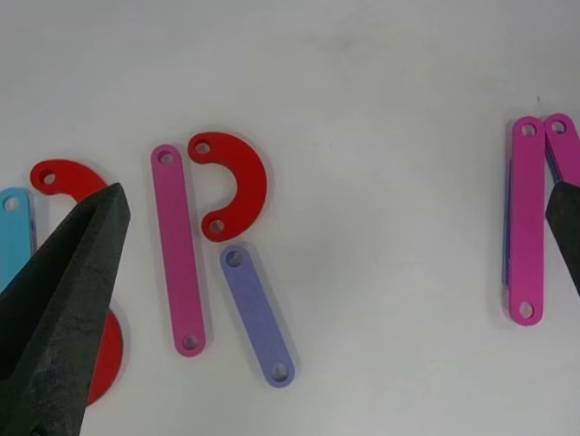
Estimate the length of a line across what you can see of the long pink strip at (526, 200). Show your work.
True size: about 13.0 cm
Opposite edges: (525, 324), (527, 117)
Size in pixels = sqrt((527 - 525)^2 + (324 - 117)^2) = 207 px
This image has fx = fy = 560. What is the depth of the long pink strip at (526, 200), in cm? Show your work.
Depth = focal length * true size / size in pixels = 560 * 13.0 / 207 = 35.2 cm
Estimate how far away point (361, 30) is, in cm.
37.5
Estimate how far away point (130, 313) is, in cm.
33.0
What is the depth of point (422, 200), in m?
0.350
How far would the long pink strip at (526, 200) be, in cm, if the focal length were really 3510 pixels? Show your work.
Depth = focal length * true size / size in pixels = 3510 * 13.0 / 207 = 220.4 cm
